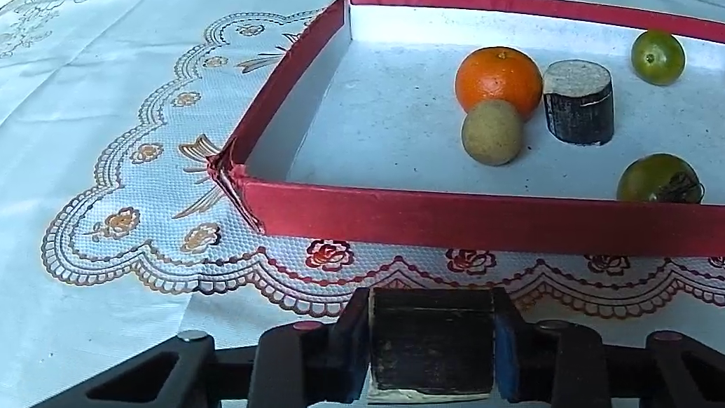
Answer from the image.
**How about the tan round fruit seen at (491, 127), does it exceed 4 cm across?
A. Yes
B. No**
B.

**need distance the tan round fruit seen at (491, 127) to the red-rimmed tray seen at (347, 146)
A. 6.9 cm
B. 4.5 cm**
A.

**Distance of the red-rimmed tray seen at (347, 146) from the lens?
A. 13.0 cm
B. 24.6 cm**
B.

